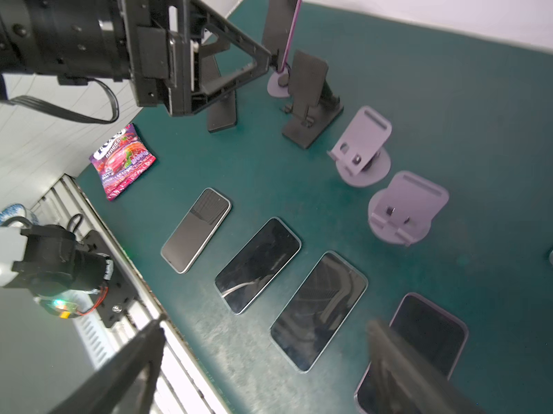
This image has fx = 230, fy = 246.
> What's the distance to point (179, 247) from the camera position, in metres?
0.424 metres
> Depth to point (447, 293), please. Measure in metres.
0.312 metres
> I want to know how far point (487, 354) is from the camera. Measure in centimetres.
28.3 centimetres
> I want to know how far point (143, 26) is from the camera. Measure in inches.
5.0 inches
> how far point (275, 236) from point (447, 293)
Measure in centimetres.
24.0 centimetres
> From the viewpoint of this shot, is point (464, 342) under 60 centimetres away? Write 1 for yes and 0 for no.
1
